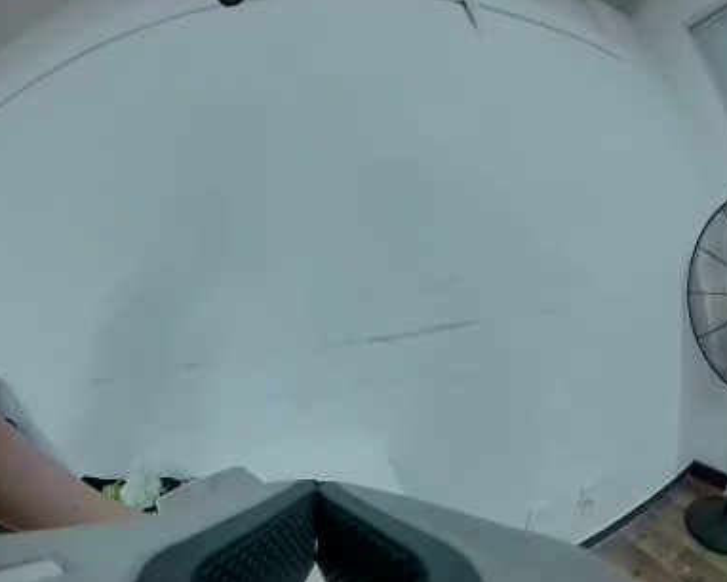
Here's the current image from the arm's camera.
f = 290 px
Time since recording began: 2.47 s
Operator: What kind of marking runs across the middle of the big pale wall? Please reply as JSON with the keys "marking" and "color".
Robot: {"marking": "scuff streaks", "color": "dark gray"}
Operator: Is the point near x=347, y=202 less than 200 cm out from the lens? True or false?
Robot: True
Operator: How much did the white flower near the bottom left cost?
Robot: The photo can't tell me what the flower cost.
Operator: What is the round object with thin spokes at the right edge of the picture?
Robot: A standing fan
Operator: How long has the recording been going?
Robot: 2.47 seconds
